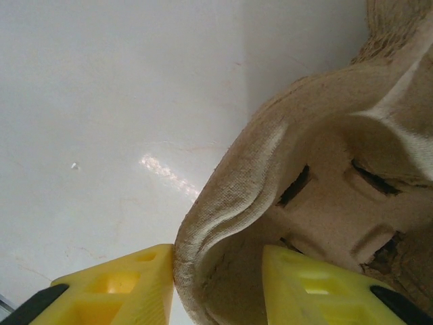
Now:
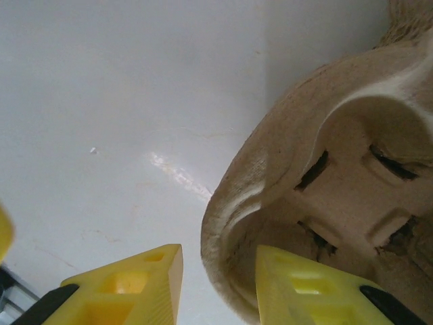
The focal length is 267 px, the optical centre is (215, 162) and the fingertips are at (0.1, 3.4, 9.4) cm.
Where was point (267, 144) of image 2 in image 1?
[237, 168]
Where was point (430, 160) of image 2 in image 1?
[411, 179]
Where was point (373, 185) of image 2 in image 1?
[356, 200]
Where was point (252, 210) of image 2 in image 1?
[226, 235]
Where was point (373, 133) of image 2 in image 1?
[354, 148]
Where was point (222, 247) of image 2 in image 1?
[195, 273]
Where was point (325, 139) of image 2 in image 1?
[305, 154]
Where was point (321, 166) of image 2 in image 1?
[303, 181]
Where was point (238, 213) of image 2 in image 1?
[211, 238]
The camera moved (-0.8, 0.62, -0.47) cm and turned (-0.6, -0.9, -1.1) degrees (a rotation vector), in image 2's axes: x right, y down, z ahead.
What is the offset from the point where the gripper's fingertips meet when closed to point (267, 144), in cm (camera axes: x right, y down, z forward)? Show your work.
Same point in image 1: (237, 168)
Lens distortion: small
With the camera's turn undone = (237, 168) rotated by (0.6, 0.9, 1.1) degrees = (241, 166)
Parallax in x = 241 - 267 = -26 px
Pixels from centre = 241 - 215 = 26 px
Depth = (focal length · move right - pixels from centre · move ahead) / parallax = (267 · (-0.8) - 26 · (-0.47)) / (-26) = (-213.6 - (-12.22)) / (-26) = -201.38 / (-26) = 7.7 cm
Right of the camera = (x - centre x) · depth / focal length = (267 - 215) · 7.7 / 267 = 1.5 cm
Down from the camera = (y - centre y) · depth / focal length = (144 - 162) · 7.7 / 267 = -0.5 cm
Offset = (right, down, depth) - fingertips = (1.5, -0.5, 7.7) - (0.1, 3.4, 9.4) = (1.4, -3.9, -1.7) cm
Between the fingers? no
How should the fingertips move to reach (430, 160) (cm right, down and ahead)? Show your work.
Same point in image 1: (411, 179)
Lens distortion: small
With the camera's turn undone = (411, 179) rotated by (0.6, 0.9, 1.1) degrees = (417, 180)
Parallax in y = 180 - 160 = 20 px
Pixels from centre = 180 - 162 = 18 px
Depth = (focal length · move down - pixels from centre · move ahead) / parallax = (267 · 0.62 - 18 · (-0.47)) / 20 = (165.54 - (-8.46)) / 20 = 174 / 20 = 8.7 cm
Right of the camera = (x - centre x) · depth / focal length = (430 - 215) · 8.7 / 267 = 7.0 cm
Down from the camera = (y - centre y) · depth / focal length = (160 - 162) · 8.7 / 267 = -0.1 cm
Offset = (right, down, depth) - fingertips = (7.0, -0.1, 8.7) - (0.1, 3.4, 9.4) = (6.9, -3.5, -0.7) cm
Between the fingers? no
